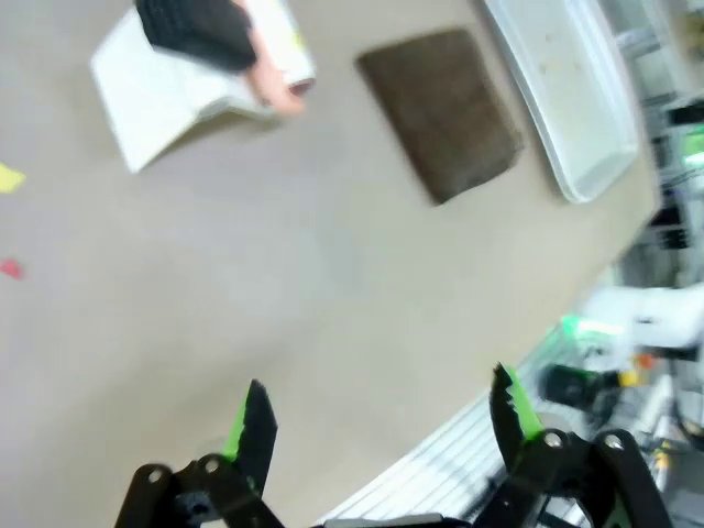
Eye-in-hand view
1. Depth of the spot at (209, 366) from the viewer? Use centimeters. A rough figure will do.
about 29 centimeters
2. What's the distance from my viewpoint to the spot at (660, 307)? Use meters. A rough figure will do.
about 0.61 meters
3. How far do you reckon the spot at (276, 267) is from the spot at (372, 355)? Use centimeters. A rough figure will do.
about 12 centimeters
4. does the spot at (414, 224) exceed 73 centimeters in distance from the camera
nope
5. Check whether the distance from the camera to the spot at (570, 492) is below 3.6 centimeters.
nope
